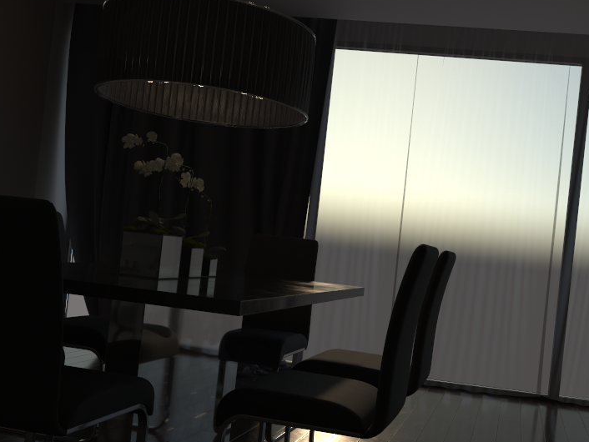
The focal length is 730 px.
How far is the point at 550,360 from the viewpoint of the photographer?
16.7 ft

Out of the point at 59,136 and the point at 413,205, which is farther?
the point at 59,136

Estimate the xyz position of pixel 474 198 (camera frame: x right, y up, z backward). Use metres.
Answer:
(1.31, 0.16, -5.26)

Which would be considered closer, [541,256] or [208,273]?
[208,273]

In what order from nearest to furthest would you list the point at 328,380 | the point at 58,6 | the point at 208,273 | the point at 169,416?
the point at 328,380 < the point at 169,416 < the point at 208,273 < the point at 58,6

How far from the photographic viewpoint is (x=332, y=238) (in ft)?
18.0

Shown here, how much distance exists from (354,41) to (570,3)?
174 centimetres

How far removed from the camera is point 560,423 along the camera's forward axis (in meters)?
4.41

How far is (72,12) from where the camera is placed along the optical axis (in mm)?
5776

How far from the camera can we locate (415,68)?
5420 mm

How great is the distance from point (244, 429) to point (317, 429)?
1.57 meters

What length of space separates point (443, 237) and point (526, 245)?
0.60 m

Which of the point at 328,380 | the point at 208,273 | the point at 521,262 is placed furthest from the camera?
the point at 521,262

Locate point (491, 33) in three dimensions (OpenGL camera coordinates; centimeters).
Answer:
(145, 137, -534)

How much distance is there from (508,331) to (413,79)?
197 cm

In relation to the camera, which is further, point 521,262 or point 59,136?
point 59,136

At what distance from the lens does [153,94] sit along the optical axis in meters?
2.78

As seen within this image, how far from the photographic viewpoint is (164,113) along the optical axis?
10.5 ft

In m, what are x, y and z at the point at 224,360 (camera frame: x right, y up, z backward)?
(-0.29, -0.59, -3.09)

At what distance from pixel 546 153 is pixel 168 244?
350 centimetres

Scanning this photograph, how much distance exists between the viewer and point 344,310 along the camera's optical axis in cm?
544

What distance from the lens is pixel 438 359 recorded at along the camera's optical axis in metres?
5.24

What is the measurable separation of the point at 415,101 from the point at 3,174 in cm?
292
